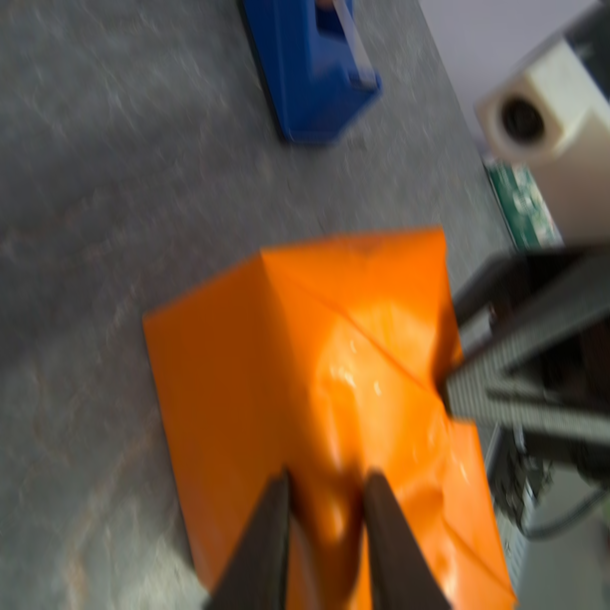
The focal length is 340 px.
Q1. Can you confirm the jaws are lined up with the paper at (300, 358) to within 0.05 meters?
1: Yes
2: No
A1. 1

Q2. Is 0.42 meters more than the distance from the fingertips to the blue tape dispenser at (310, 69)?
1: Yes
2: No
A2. 1

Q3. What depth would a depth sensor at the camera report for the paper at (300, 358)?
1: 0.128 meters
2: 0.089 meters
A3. 2

